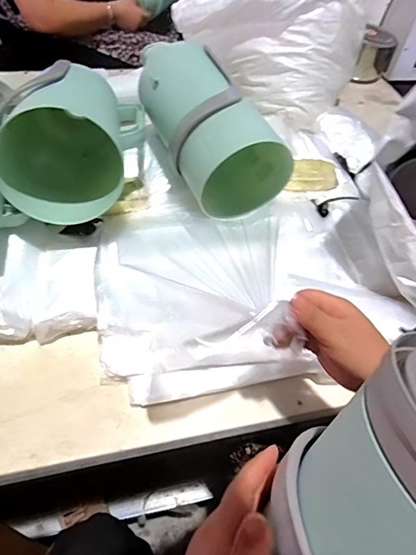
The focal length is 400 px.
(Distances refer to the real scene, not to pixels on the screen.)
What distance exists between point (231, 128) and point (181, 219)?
0.16m

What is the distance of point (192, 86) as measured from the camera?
62.6 cm

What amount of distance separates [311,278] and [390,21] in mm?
2199

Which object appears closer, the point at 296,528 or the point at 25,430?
the point at 296,528

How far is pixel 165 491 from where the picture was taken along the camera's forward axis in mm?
837

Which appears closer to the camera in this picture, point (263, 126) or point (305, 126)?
point (263, 126)

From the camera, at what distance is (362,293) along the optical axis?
551 mm

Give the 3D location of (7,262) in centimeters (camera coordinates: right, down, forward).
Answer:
(-27.5, -2.0, 54.6)

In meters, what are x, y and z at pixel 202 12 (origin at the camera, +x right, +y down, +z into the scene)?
(-0.012, -0.557, 0.838)

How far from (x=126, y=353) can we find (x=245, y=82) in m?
0.65

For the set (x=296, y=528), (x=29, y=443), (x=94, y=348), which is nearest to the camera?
(x=296, y=528)

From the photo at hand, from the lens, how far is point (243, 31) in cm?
79.3

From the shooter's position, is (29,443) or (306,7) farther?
(306,7)

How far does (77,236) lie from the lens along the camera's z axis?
1.999 ft

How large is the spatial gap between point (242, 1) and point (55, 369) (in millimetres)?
734

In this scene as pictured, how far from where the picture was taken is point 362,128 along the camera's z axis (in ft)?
2.72

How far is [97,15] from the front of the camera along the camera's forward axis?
1157 mm

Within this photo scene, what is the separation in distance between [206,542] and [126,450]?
0.716 feet

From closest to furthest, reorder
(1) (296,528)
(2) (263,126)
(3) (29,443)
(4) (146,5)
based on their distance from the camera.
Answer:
(1) (296,528) < (3) (29,443) < (2) (263,126) < (4) (146,5)

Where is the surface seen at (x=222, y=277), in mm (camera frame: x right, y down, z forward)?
(17, 0, 474)

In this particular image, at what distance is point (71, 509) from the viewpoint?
2.393 feet

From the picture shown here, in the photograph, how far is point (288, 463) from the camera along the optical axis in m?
0.27

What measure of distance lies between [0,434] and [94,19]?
3.823 feet
